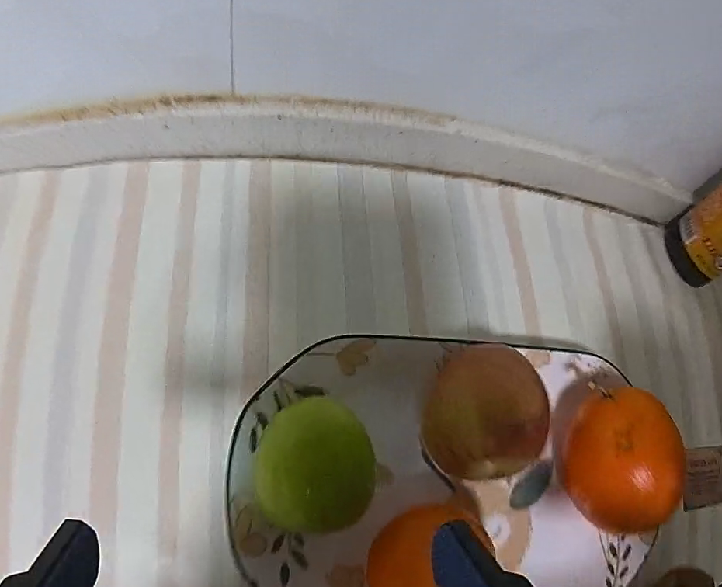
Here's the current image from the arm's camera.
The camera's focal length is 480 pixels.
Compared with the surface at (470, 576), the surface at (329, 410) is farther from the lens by 4.4 inches.
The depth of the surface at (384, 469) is 9.4 inches.
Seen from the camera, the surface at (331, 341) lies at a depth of 9.5 inches.
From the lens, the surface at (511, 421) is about 7.9 inches away.
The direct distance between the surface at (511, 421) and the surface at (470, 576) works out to 4.7 inches.
